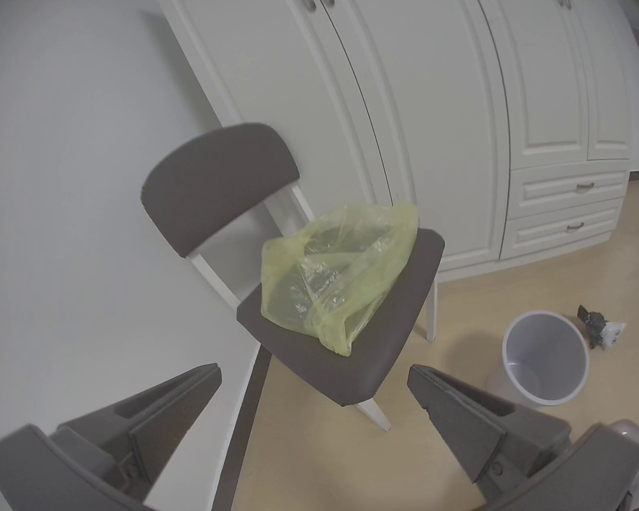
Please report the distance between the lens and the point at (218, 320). 64.1 cm
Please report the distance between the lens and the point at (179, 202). 36.4 cm
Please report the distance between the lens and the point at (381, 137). 50.9 cm
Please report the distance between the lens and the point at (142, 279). 43.3 cm
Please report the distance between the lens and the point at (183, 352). 48.8 cm
